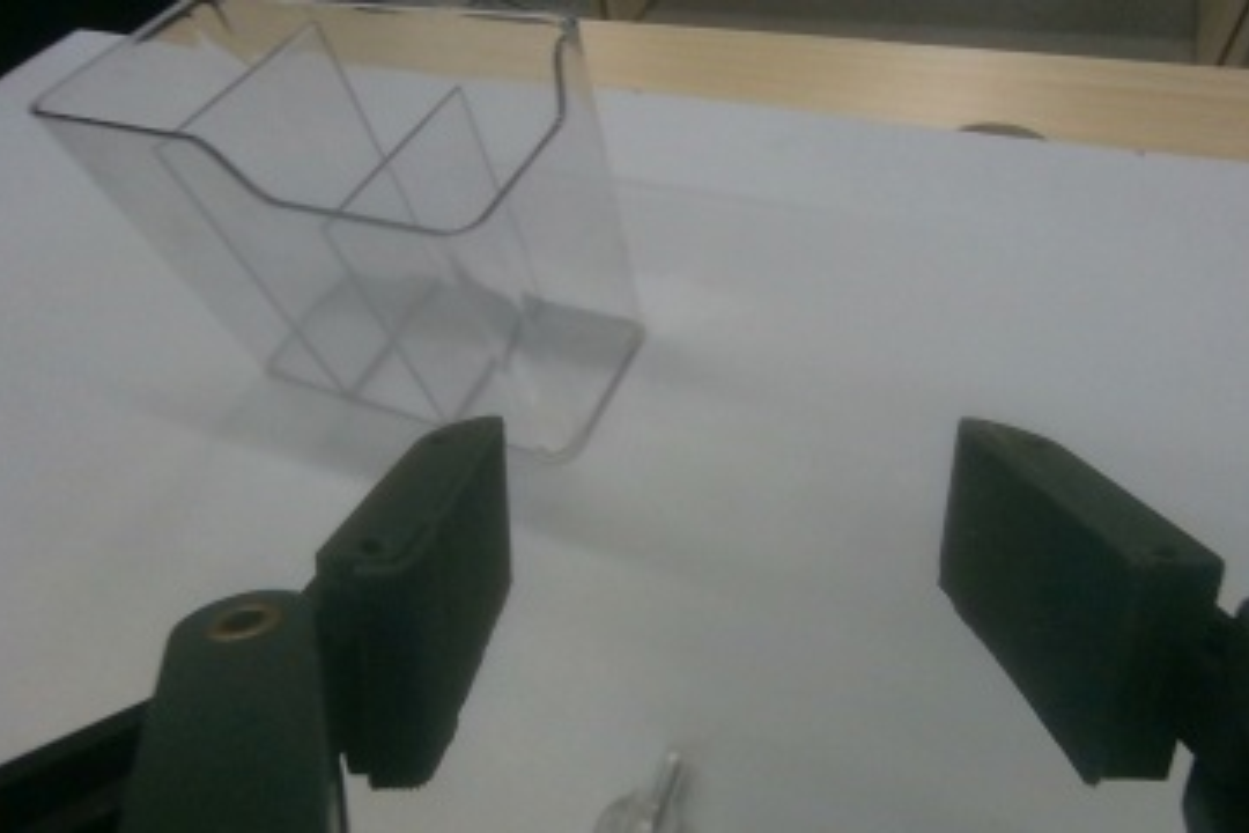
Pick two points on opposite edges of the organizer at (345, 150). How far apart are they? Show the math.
True size ~ 13.6 cm
Edge pixels: (129, 218), (621, 237)
Size in the image = sqrt((621 - 129)**2 + (237 - 218)**2) = 492 px
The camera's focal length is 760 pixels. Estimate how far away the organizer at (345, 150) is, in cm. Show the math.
Depth = focal length * true size / size in the image = 760 * 13.6 / 492 = 21.0 cm
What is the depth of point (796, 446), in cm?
21.4
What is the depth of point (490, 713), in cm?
18.1
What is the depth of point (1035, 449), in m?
0.09
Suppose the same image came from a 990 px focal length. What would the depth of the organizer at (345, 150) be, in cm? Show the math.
Depth = focal length * true size / size in the image = 990 * 13.6 / 492 = 27.4 cm
